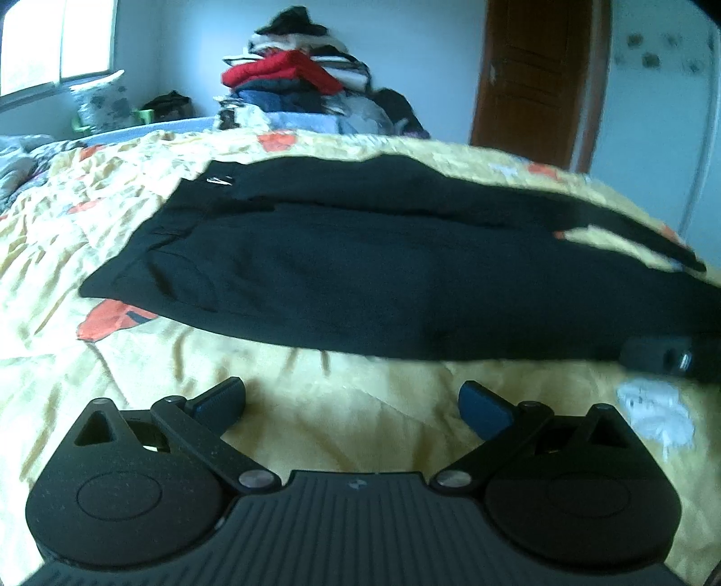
between the spot at pixel (285,333) and the spot at pixel (111,406) which is further from camera Answer: spot at pixel (285,333)
For this image, determine the depth of the spot at pixel (371,58). In cm, please. Just the number. Answer: 195.5
Which one is farther, camera-wise: the spot at pixel (483,322) or the spot at pixel (168,382)? Answer: spot at pixel (483,322)
What's the camera's distance to the spot at pixel (168,346)? In cm, please. Just the number. Answer: 16.3
Quick one: depth of the spot at pixel (634,183)? In cm, please. Just the number. Answer: 92.2
Estimate the true distance between the spot at pixel (168,382) and the spot at pixel (483,322). In cm, please. Just the number. Answer: 17.6
need distance the spot at pixel (168,346) to the spot at pixel (634,183)
In cm, please. Just the number. Answer: 148.6
